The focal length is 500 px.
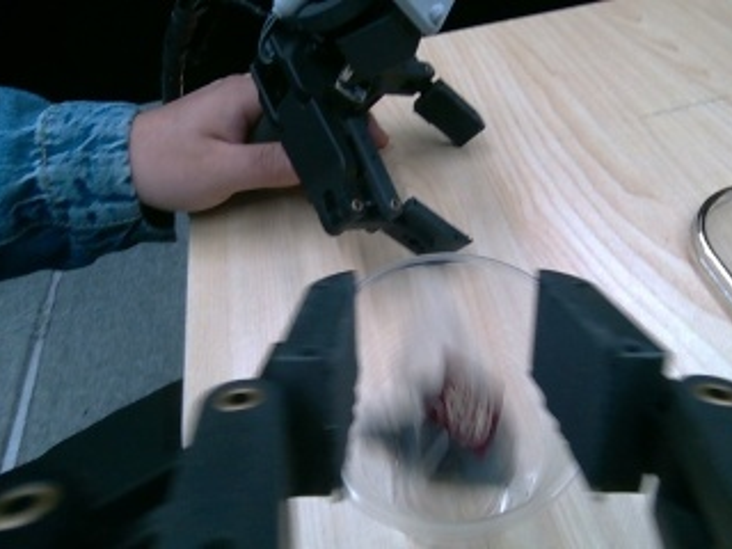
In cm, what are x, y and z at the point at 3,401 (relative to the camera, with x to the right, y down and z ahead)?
(-67.6, 23.8, 98.1)

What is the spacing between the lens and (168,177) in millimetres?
258

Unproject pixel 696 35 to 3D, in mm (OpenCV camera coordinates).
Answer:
(248, -180, 352)

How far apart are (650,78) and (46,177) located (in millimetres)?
367

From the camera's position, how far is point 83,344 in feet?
3.41

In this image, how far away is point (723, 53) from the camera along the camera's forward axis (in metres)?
0.33

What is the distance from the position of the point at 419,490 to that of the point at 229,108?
0.20m

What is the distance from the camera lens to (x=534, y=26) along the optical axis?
1.279 feet

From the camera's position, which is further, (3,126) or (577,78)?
(577,78)

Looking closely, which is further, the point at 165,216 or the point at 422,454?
the point at 165,216

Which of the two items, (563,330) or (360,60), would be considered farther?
(360,60)

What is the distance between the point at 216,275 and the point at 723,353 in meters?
0.24

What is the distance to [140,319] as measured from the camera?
1062 millimetres

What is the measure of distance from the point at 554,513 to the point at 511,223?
0.481ft

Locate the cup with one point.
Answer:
[458, 284]

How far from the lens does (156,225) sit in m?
0.28

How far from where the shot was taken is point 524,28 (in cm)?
38.9

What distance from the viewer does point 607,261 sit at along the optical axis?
0.24m
